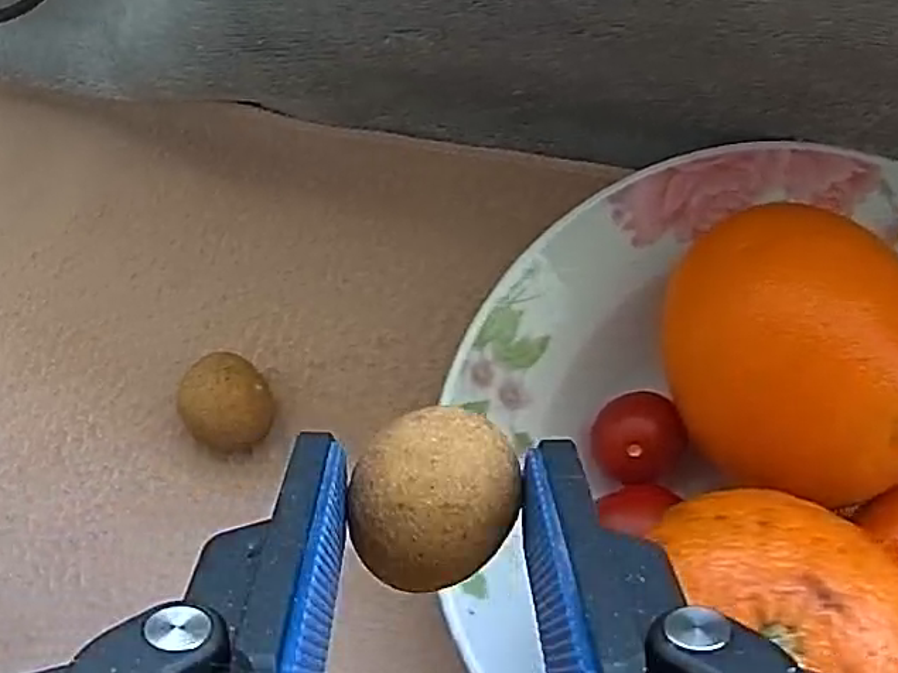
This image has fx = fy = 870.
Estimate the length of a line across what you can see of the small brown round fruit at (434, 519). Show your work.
Actual size ≈ 2.6 cm
Opposite edges: (434, 406), (434, 591)
Apparent size = 591 − 406 = 185 px
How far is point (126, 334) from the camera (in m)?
0.27
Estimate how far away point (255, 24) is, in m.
0.22
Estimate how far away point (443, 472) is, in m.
0.11
